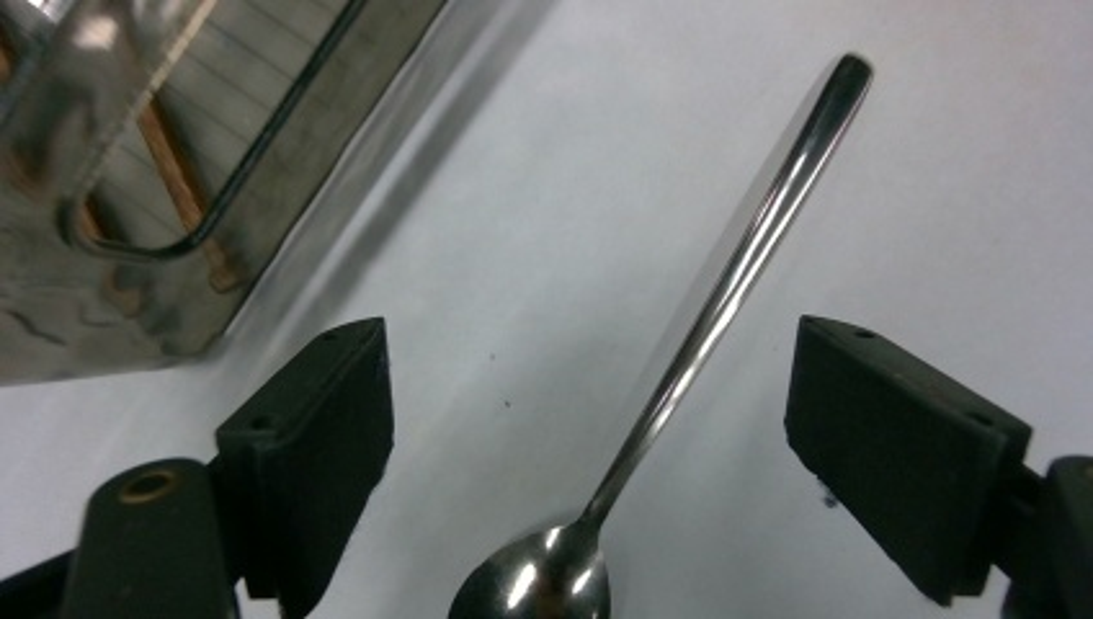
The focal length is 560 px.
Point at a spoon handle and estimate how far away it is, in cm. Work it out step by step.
Location: (849, 83)
Endpoints: (598, 525), (861, 60)
Size in the image = √((861 − 598)² + (525 − 60)²) = 534 px
Actual size ≈ 13.2 cm
Depth = focal length × actual size ÷ size in the image = 560 × 13.2 ÷ 534 = 13.8 cm
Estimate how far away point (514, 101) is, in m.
0.14
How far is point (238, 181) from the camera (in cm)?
11.7
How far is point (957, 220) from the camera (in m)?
0.14
